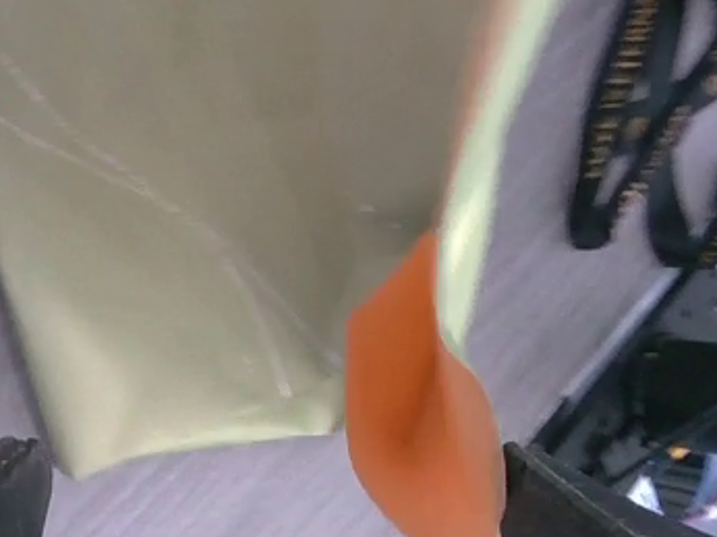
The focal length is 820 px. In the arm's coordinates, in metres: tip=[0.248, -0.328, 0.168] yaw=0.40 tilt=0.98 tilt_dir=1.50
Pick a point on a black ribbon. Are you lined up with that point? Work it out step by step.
Black ribbon: pixel (643, 108)
Where the gripper would land, going straight down: (20, 396)
Offset right in the picture ~ 0.351 m
Offset up in the picture ~ 0.146 m
Picture right, in the arm's axes = (cos(yaw), sin(yaw)) = (cos(0.40), sin(0.40)) = (0.921, 0.389)
Picture up, in the arm's axes = (-sin(yaw), cos(yaw)) = (-0.389, 0.921)
Move = offset right * picture right + offset up * picture up = 0.351 * (0.921, 0.389) + 0.146 * (-0.389, 0.921) = (0.266, 0.271) m
Goal = tip + move = (0.248, -0.328) + (0.266, 0.271) = (0.514, -0.057) m
Distance to move = sqrt(0.266**2 + 0.271**2) = 0.380 m
Lined up (within 0.02 m)? 0.380 >= 0.02, so no
